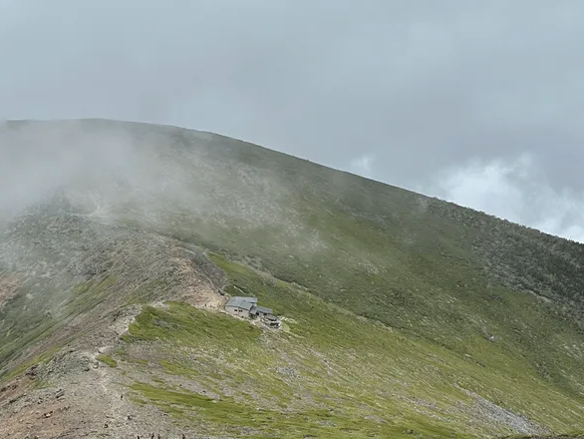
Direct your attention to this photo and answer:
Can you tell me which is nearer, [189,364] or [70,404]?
[70,404]

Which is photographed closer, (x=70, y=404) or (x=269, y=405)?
(x=70, y=404)

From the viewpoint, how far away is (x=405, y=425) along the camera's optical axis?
65.4 metres

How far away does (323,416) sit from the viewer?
61843mm

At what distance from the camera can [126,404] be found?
5196cm

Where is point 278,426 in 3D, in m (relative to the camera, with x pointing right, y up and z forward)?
(-1.27, -16.58, 53.64)

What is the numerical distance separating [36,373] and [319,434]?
29036 millimetres

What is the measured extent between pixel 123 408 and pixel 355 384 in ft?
122

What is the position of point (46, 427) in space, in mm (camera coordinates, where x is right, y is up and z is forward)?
(-18573, -16048, 48767)

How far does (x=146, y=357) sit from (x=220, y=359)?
30.2 feet

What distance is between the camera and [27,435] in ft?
159

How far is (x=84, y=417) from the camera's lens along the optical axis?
161 feet

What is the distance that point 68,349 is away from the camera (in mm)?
66212

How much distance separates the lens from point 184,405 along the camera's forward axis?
55257 millimetres

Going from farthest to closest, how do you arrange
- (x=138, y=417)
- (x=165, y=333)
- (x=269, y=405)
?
(x=165, y=333) > (x=269, y=405) > (x=138, y=417)

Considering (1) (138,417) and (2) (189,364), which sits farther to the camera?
(2) (189,364)

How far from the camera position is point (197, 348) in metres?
72.9

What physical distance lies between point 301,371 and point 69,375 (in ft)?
97.6

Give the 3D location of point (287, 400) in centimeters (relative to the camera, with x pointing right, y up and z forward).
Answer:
(-70, -1785, 6599)

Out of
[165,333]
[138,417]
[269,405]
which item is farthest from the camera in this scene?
[165,333]

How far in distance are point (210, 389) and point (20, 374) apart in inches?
811

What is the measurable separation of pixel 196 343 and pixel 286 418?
19566mm

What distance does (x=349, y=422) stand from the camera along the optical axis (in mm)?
60944
